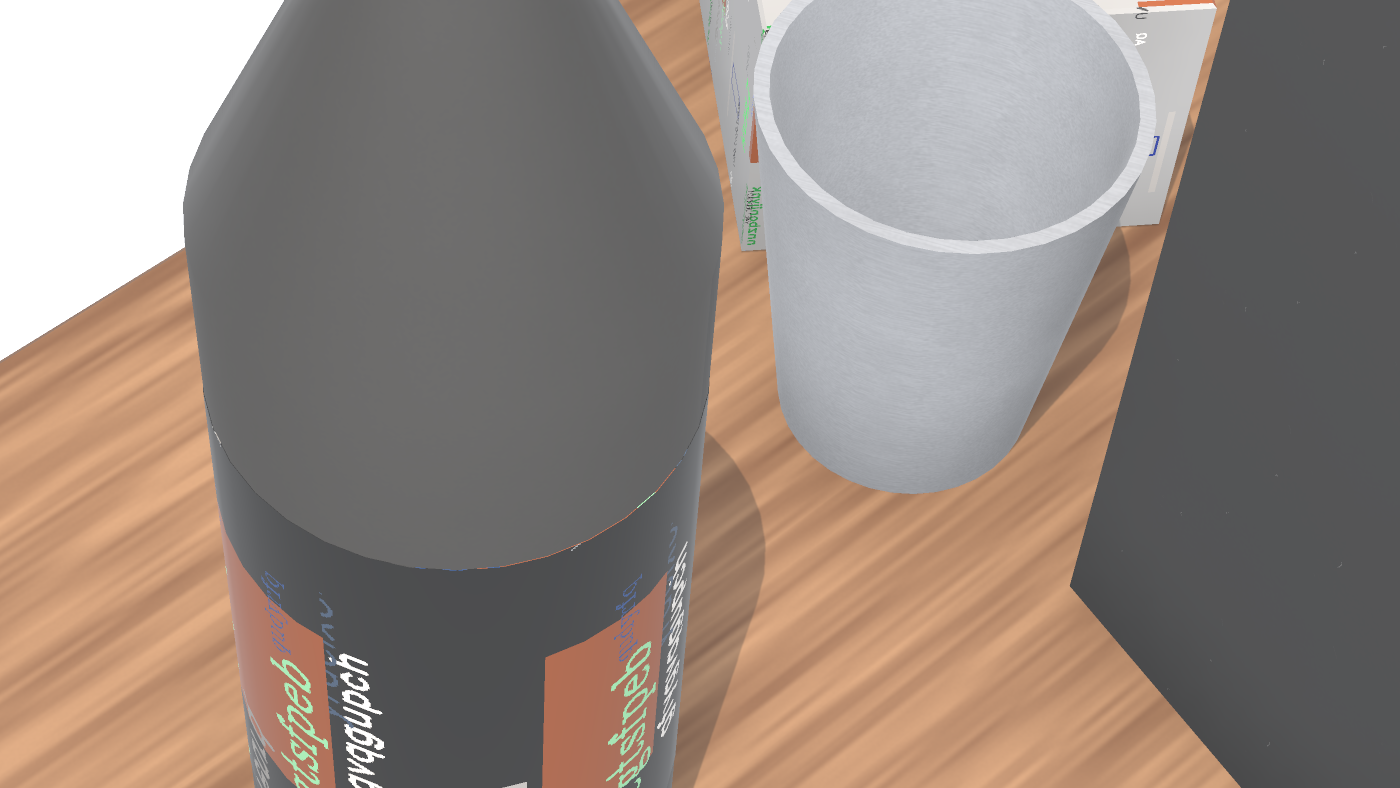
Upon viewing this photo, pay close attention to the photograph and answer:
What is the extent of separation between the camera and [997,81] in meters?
0.622

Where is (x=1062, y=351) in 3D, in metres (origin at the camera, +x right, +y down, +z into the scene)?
(0.077, -0.009, 0.667)

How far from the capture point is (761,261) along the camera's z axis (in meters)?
0.677

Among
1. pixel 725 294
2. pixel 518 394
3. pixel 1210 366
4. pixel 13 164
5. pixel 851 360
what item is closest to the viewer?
pixel 518 394

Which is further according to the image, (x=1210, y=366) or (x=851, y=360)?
(x=851, y=360)

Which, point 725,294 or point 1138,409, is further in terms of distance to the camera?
point 725,294

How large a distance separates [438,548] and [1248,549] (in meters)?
0.181

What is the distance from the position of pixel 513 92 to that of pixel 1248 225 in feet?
0.545

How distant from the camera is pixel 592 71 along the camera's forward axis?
40.5cm

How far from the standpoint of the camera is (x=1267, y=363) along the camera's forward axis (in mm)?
531

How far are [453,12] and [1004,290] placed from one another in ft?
0.683

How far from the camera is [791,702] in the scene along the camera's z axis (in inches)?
24.11

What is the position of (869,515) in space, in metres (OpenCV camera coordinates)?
(0.035, 0.025, 0.639)

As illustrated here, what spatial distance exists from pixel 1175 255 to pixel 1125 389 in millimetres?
43

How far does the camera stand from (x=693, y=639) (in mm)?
620

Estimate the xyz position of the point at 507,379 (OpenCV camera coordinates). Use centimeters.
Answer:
(-2.6, -0.2, 41.7)

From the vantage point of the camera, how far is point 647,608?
48.4cm

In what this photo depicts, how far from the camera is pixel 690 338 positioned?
1.436 feet

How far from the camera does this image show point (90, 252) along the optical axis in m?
1.818

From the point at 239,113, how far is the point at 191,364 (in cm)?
23.7

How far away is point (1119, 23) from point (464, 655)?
0.764 ft

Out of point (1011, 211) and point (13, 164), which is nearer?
point (1011, 211)

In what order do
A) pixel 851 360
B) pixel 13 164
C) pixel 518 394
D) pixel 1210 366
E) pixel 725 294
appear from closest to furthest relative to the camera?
pixel 518 394, pixel 1210 366, pixel 851 360, pixel 725 294, pixel 13 164
